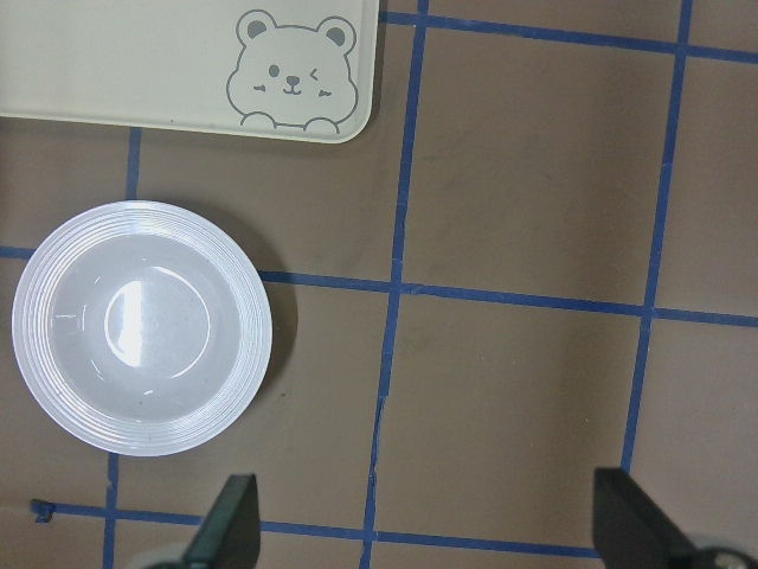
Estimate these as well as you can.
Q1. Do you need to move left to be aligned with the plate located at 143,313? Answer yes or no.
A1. Yes.

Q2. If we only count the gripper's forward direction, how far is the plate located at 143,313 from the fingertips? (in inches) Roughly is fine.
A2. 13 inches.

